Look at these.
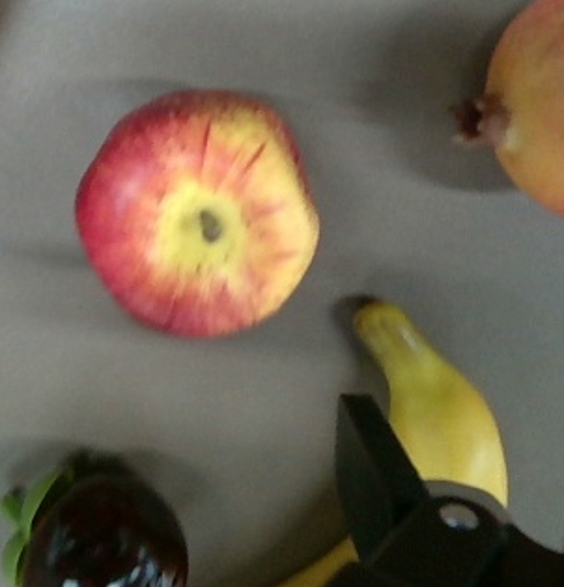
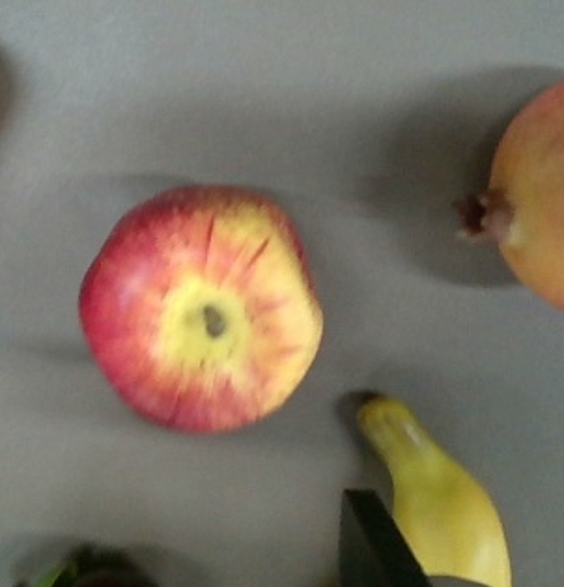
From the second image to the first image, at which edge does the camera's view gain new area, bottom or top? Bottom
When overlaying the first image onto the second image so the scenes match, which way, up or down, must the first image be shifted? Down
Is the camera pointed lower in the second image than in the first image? No
